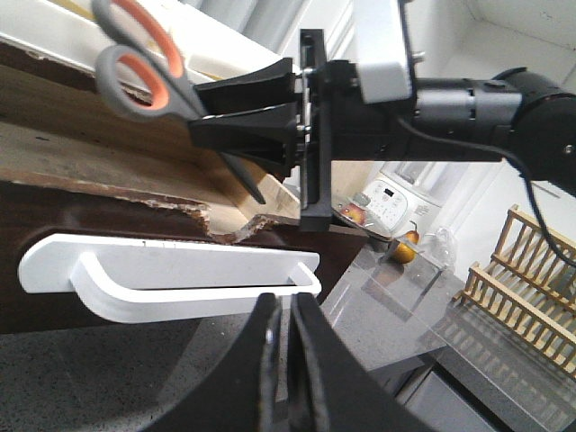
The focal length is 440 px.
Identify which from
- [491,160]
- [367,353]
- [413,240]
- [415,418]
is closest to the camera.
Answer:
[415,418]

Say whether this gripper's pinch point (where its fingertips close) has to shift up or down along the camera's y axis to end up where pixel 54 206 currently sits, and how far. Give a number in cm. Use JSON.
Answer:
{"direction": "up", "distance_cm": 2.9}

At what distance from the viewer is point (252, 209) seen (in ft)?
1.600

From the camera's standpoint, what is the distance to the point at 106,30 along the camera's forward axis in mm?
255

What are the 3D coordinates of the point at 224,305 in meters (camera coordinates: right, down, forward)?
(-0.036, 0.061, 0.253)

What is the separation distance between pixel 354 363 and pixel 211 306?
176 mm

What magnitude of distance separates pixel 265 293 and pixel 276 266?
0.718ft

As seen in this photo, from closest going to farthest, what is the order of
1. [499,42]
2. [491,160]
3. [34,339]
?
[491,160] < [34,339] < [499,42]

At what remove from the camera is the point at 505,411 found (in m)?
0.720

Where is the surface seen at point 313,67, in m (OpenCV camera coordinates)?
(0.016, -0.083, 0.283)

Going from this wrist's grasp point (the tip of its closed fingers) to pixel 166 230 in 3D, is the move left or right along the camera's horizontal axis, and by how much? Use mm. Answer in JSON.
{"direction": "left", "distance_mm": 67}

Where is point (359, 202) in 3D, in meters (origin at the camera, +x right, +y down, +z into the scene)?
(0.202, 0.012, 1.263)

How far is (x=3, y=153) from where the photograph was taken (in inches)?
12.75

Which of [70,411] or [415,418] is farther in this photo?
[70,411]

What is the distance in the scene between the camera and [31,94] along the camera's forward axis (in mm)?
369

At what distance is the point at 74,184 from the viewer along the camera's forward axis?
0.198 meters

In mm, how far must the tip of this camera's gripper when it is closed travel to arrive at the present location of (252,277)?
195

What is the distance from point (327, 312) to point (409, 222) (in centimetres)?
74.7

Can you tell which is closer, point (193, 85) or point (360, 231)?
point (193, 85)

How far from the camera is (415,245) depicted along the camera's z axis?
124.4 cm

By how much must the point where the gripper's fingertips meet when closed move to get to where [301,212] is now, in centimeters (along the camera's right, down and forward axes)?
(0.7, -2.5, 13.1)

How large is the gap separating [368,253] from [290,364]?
98.9 centimetres

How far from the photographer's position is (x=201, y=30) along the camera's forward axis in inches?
13.63

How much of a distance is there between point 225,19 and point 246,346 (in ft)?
3.462

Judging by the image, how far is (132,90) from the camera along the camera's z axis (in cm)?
30.3

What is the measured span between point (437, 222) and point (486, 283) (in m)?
0.460

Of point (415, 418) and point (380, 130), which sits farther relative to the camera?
point (380, 130)
